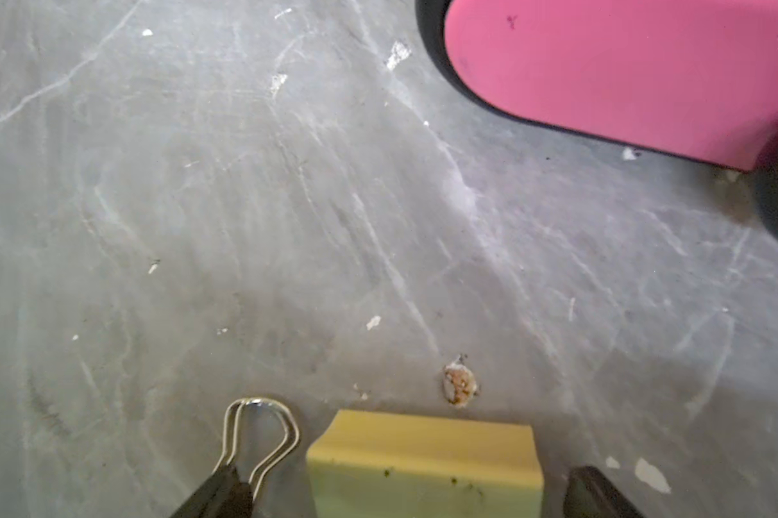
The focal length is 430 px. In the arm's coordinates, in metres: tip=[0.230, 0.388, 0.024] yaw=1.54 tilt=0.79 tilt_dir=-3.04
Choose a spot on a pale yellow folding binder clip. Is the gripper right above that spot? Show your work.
Pale yellow folding binder clip: at (427, 481)
Where the gripper would land: (401, 489)
Gap right in the picture ≈ 0.006 m
Gap up in the picture ≈ 0.002 m
Picture right, in the arm's axes = (cos(yaw), sin(yaw)) = (cos(1.54), sin(1.54)) = (0.031, 1.000)
Picture up, in the arm's axes = (-sin(yaw), cos(yaw)) = (-1.000, 0.031)
Move = gap right * picture right + gap up * picture up = 0.006 * (0.031, 1.000) + 0.002 * (-1.000, 0.031) = (-0.002, 0.006) m
New position = tip + move = (0.230, 0.388) + (-0.002, 0.006) = (0.228, 0.394) m
Length of the move = sqrt((-0.002)^2 + 0.006^2) = 0.006 m
Lined up (within 0.02 m)? 0.006 < 0.02, so yes
